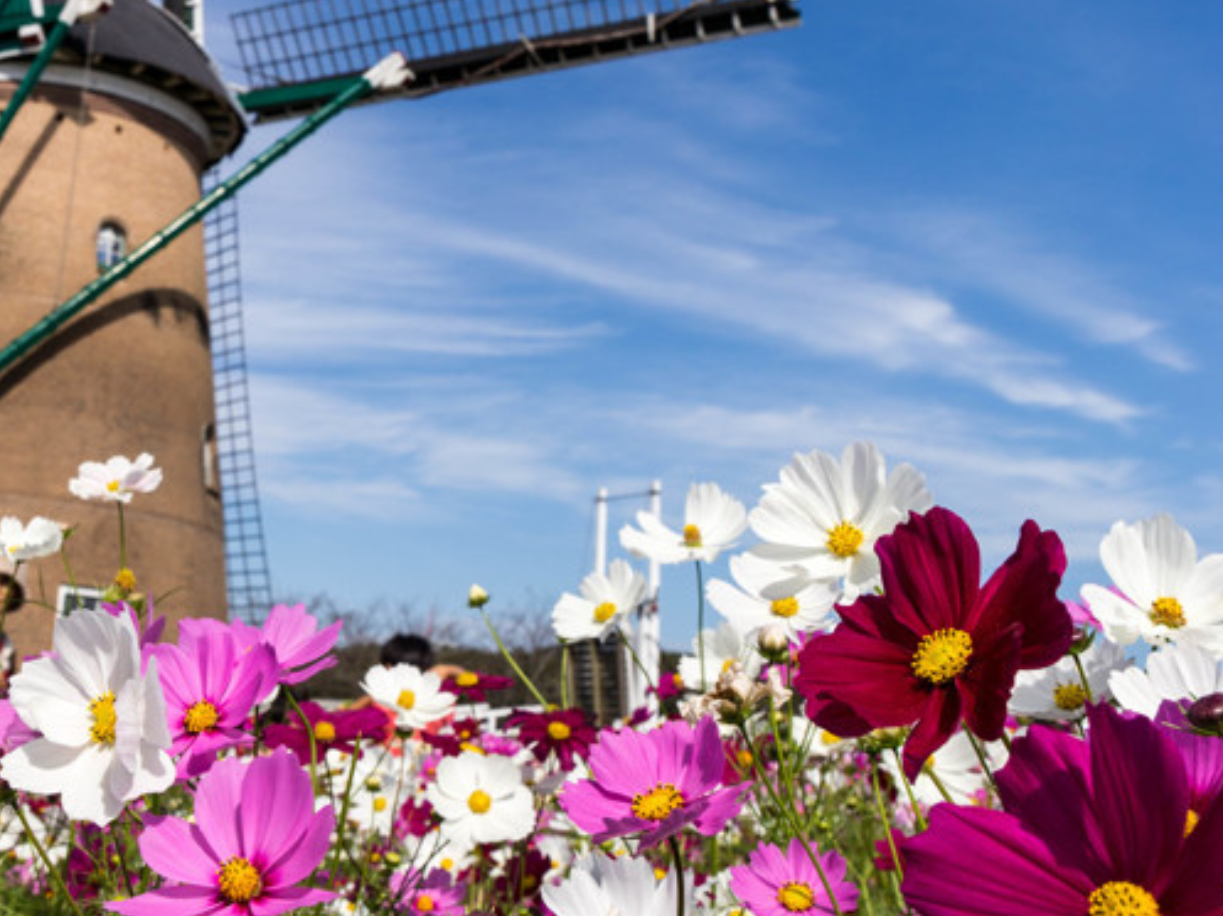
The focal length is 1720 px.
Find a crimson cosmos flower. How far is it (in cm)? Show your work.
Position in the image: (938, 636)
Edge pixels: (818, 722), (1061, 547)
Size in pixels = √((1061 - 818)² + (722 - 547)²) = 299 px
Real size ≈ 7.1 cm
Distance from the camera = focal length · real size / size in pixels = 1720 · 7.1 / 299 = 40.8 cm
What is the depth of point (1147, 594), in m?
0.587
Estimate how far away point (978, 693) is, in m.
0.389
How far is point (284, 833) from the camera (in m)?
0.377
